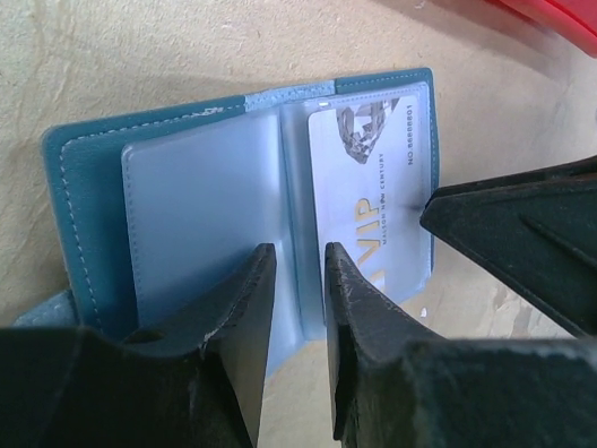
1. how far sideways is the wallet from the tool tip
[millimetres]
left by 33mm
